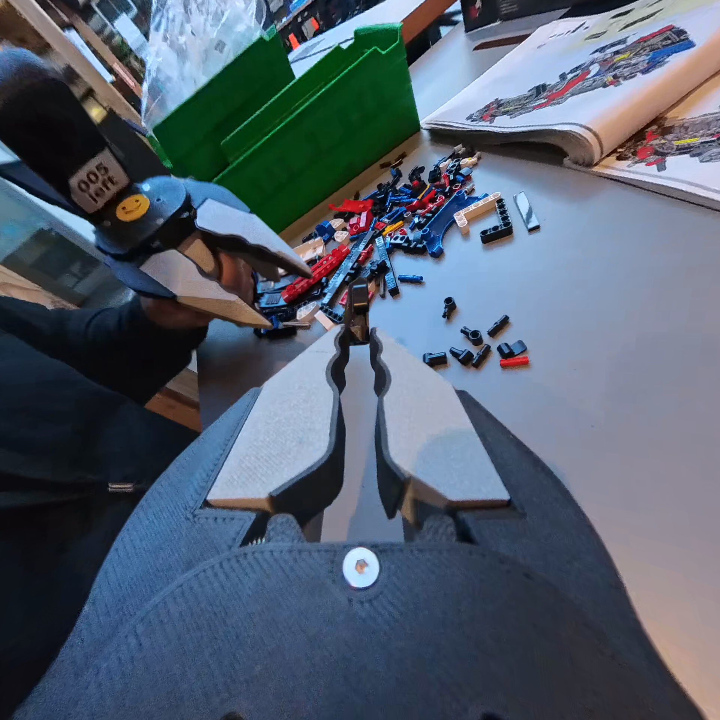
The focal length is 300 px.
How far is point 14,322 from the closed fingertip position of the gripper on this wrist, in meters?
0.381

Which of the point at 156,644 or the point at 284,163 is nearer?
the point at 156,644

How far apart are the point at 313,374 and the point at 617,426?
0.144m

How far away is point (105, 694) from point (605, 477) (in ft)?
0.560

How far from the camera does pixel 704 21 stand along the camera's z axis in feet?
0.680

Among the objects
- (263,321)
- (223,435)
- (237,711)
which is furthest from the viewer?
(263,321)

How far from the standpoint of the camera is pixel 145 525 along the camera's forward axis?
2.33 inches

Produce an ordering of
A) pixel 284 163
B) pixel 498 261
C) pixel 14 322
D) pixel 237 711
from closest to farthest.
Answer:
pixel 237 711 → pixel 498 261 → pixel 14 322 → pixel 284 163

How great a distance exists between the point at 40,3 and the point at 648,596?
9148mm

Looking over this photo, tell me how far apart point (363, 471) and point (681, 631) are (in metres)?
0.141

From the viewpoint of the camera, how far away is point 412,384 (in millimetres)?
98

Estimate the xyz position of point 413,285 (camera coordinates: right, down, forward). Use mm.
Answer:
(45, -63, 257)

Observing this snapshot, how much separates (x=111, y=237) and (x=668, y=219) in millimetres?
361

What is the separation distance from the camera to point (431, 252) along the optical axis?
26.0cm

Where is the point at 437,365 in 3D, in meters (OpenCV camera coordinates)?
(0.053, 0.003, 0.204)

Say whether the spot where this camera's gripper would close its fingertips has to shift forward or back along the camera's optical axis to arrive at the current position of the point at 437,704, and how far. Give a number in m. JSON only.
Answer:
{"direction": "back", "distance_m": 0.116}

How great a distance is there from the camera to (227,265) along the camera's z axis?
0.852 feet

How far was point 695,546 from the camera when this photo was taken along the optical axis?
11.2 centimetres

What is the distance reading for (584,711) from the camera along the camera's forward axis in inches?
1.45

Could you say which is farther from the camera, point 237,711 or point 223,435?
point 223,435

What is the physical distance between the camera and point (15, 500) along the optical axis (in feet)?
0.605

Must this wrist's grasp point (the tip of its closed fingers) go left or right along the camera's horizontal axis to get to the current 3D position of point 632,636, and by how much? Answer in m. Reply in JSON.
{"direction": "right", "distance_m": 0.042}

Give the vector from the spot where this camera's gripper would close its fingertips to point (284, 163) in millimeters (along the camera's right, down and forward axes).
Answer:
(-96, -237, 234)

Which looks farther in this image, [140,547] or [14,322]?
[14,322]

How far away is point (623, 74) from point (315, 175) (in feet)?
1.044

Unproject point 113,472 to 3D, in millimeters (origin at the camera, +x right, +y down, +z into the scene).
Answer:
(-196, 89, 240)

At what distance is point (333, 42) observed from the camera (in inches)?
33.17
